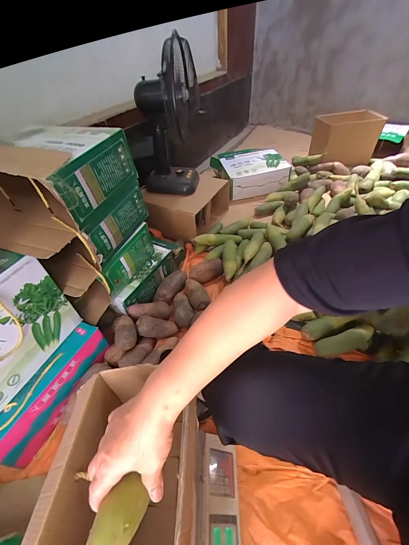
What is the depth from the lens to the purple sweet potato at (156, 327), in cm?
78.2
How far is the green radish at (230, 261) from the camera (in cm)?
96.4
